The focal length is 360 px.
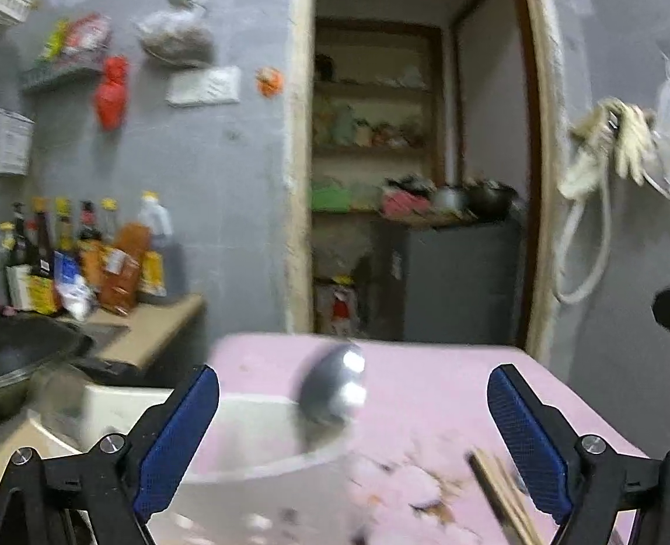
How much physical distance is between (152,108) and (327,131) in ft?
4.614

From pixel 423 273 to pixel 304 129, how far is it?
0.674 m

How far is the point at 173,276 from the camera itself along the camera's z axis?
2.455 ft

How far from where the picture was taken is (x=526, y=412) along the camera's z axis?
79 millimetres

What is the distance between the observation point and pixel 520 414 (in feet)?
0.265

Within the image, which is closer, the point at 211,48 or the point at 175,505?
the point at 175,505

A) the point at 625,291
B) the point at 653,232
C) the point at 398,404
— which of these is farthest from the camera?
the point at 625,291

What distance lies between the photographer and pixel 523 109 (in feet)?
3.829

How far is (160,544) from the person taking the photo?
13.3cm

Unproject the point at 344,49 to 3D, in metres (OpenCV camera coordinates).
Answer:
(0.048, -1.393, 1.932)

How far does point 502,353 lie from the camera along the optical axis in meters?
0.512

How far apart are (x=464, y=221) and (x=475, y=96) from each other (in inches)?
32.18

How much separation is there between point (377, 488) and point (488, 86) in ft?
5.726

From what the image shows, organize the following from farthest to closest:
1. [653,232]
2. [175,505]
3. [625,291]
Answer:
1. [625,291]
2. [653,232]
3. [175,505]

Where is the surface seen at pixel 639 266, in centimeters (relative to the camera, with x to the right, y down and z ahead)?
(75.7, -1.5, 65.3)

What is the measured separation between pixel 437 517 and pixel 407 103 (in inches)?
88.13

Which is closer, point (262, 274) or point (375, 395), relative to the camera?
point (375, 395)

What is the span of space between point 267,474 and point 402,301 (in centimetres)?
118.0

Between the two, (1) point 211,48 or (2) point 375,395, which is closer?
(2) point 375,395

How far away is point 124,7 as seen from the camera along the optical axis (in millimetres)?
652

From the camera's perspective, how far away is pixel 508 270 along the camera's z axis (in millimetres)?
1289

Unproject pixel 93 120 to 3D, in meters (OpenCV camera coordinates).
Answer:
(-0.635, -0.394, 0.718)

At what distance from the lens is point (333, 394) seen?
166 mm
